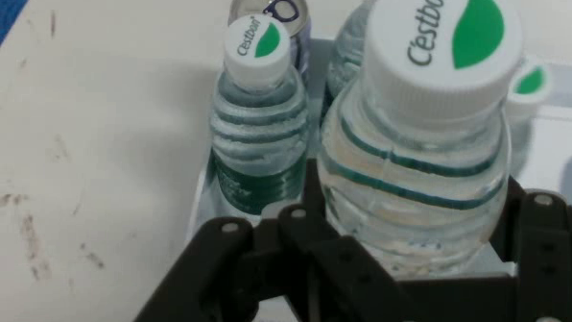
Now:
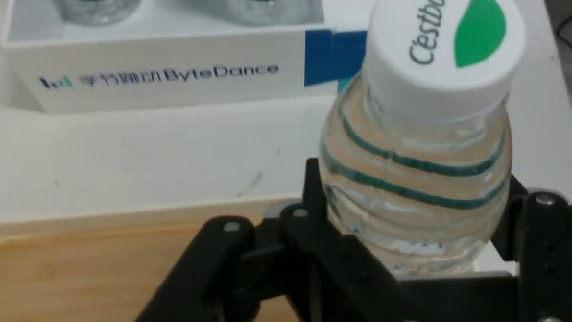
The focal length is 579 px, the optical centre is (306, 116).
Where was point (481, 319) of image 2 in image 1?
on the gripper
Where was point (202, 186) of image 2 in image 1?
out of view
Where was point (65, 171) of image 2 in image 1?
out of view
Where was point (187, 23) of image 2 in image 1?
hidden
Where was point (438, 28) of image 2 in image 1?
moved
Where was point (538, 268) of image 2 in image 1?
on the gripper
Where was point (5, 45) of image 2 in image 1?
hidden
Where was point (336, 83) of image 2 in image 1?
out of view
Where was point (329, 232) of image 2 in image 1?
on the gripper
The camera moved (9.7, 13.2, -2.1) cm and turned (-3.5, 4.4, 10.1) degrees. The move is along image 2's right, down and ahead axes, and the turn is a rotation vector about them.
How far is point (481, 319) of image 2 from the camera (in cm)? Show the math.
In image 1: it moves with the camera, so can't triangulate
Depth by eye ~ 10.6 cm
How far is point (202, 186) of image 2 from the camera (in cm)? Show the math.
In image 1: out of view, so can't triangulate
Depth by eye ~ 38.0 cm
